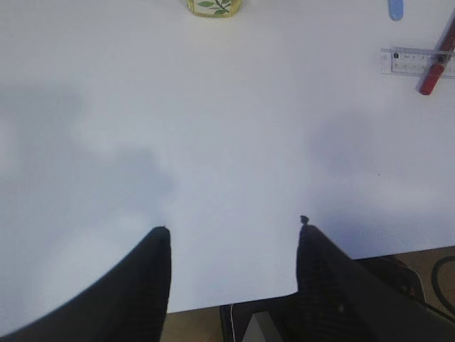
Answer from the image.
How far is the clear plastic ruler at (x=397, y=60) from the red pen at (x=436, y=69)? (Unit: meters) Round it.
A straight line from the clear plastic ruler at (x=397, y=60) to the red pen at (x=436, y=69) would be 0.04 m long.
